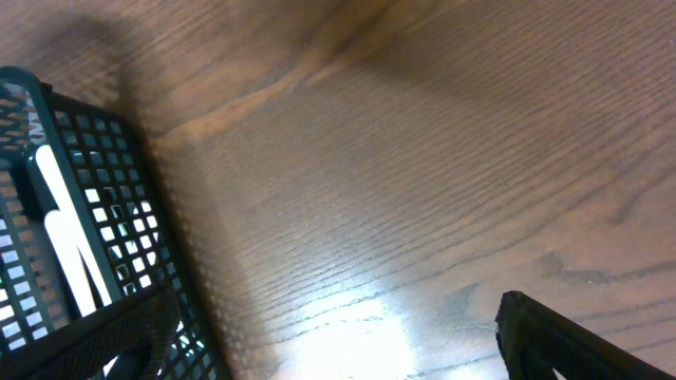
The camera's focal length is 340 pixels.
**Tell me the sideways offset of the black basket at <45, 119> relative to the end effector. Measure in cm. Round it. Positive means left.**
16

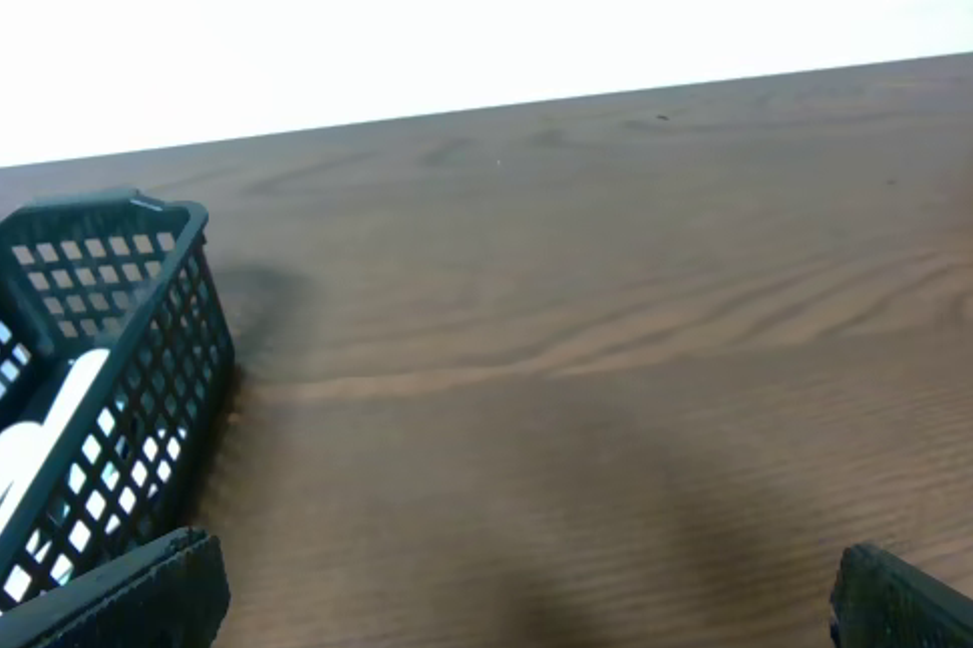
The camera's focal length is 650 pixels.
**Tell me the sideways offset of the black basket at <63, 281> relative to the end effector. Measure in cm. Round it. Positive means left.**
24

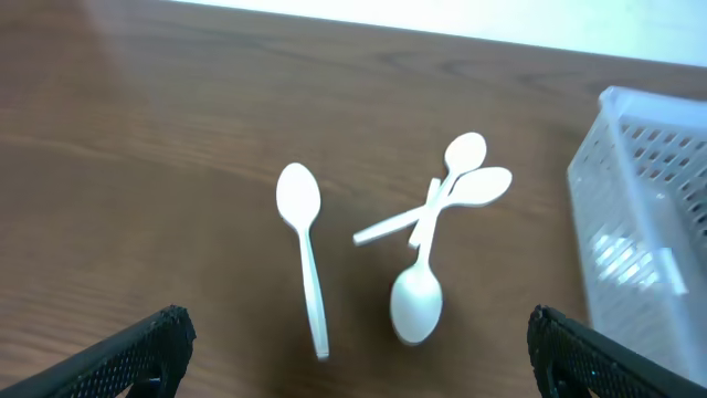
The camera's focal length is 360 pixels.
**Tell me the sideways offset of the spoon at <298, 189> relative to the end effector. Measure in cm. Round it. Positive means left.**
5

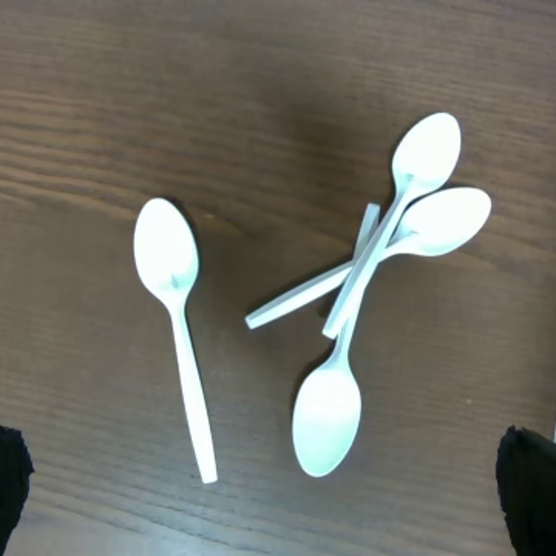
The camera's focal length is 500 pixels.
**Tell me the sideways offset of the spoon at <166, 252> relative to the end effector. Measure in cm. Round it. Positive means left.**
5

